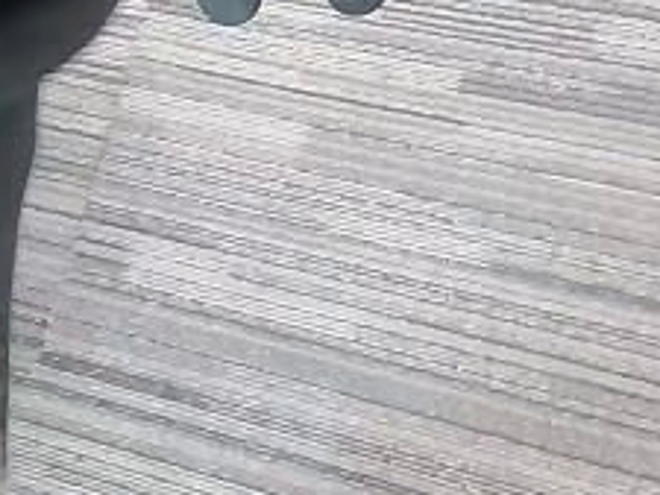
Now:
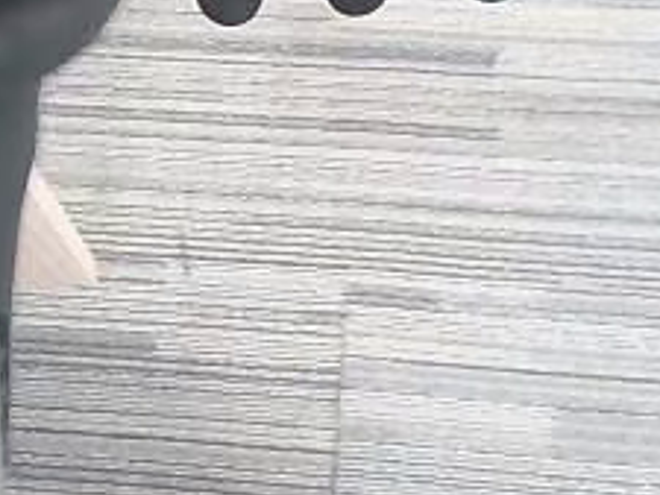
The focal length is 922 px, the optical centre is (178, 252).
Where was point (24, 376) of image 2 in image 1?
out of view
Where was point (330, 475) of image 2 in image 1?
[91, 162]
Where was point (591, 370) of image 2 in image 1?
[349, 98]
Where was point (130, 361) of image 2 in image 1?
out of view
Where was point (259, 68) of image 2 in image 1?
out of view
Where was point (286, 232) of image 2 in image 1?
out of view
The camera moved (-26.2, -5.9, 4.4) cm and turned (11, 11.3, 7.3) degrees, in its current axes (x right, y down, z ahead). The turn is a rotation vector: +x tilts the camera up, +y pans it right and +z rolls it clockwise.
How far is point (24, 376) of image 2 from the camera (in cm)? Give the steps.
Same point in image 1: out of view, so can't triangulate
Estimated depth ≈ 56.5 cm
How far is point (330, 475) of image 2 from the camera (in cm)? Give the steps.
Same point in image 1: (91, 162)
Lens distortion: small
Corrected for the turn = (91, 162) rotated by (-11, -11.3, -7.3) degrees = (-98, 364)
Parallax in x = -98 − 330 = -428 px
Pixels from centre = -98 − 178 = -276 px
Depth = (focal length × move right − pixels from centre × move ahead) ÷ parallax = (922 × (-26.2) − (-276) × 4.4) ÷ (-428) = (-24156.4 − (-1214.4)) ÷ (-428) = -22942 ÷ (-428) = 53.6 cm
